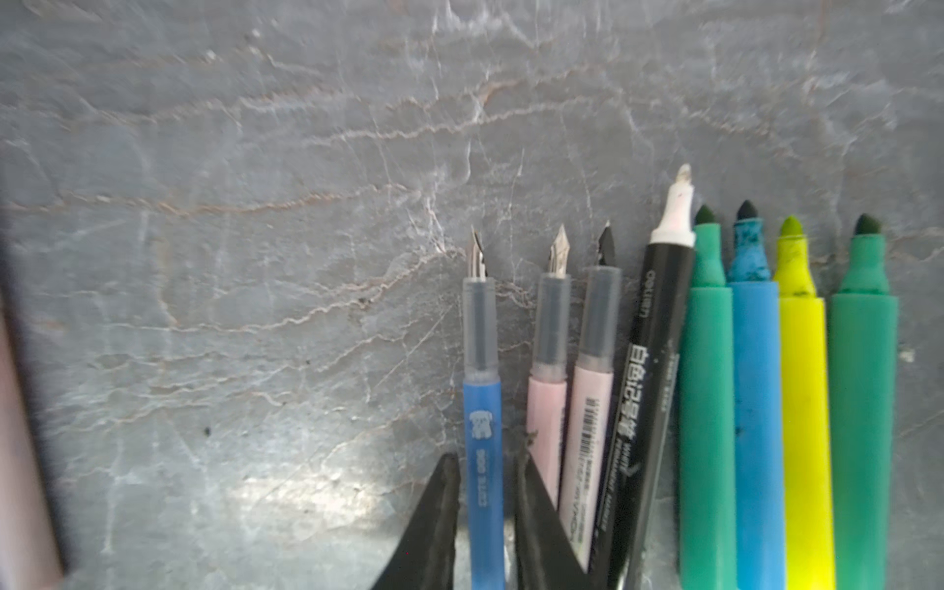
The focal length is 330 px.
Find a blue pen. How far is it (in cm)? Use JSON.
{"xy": [480, 330], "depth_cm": 10.4}
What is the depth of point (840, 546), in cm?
10.4
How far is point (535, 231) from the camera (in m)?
0.114
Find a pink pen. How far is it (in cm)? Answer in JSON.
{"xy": [591, 394], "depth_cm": 10.3}
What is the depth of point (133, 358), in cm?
10.4
